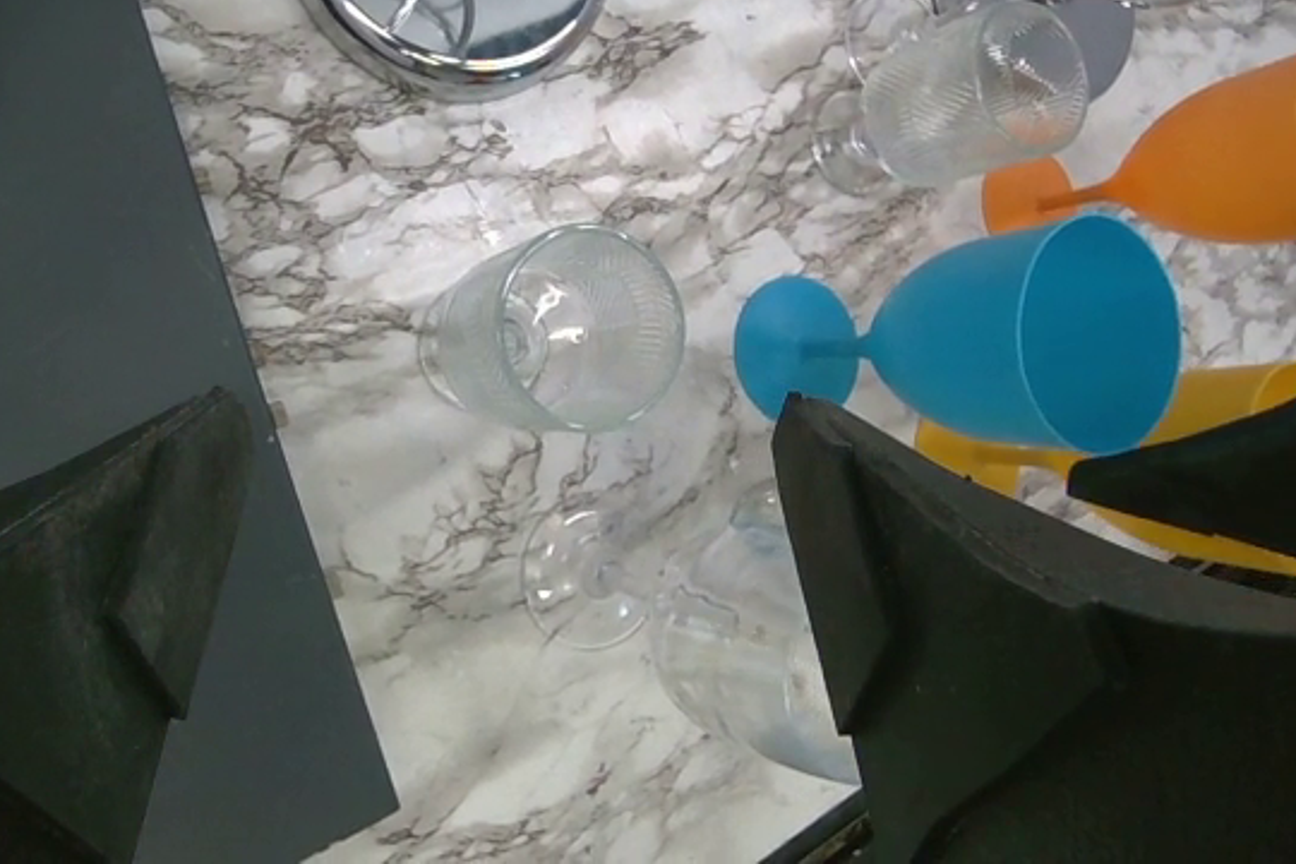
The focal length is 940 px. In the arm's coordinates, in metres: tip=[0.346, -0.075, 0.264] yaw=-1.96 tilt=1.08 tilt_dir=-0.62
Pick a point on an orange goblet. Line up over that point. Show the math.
Orange goblet: at (1220, 169)
Going straight down, the gripper lands at: (296, 440)
Error right in the picture ≈ 0.372 m
Error up in the picture ≈ 0.117 m
Picture right, in the arm's axes = (cos(yaw), sin(yaw)) = (cos(-1.96), sin(-1.96)) = (-0.379, -0.925)
Picture up, in the arm's axes = (-sin(yaw), cos(yaw)) = (0.925, -0.379)
Move = error right · picture right + error up · picture up = 0.372 · (-0.379, -0.925) + 0.117 · (0.925, -0.379) = (-0.033, -0.388) m
Goal = tip + move = (0.346, -0.075) + (-0.033, -0.388) = (0.313, -0.463) m
Length of the move = √((-0.033)² + (-0.388)²) = 0.389 m
Already lined up (within 0.02 m)? 0.389 ≥ 0.02, so no
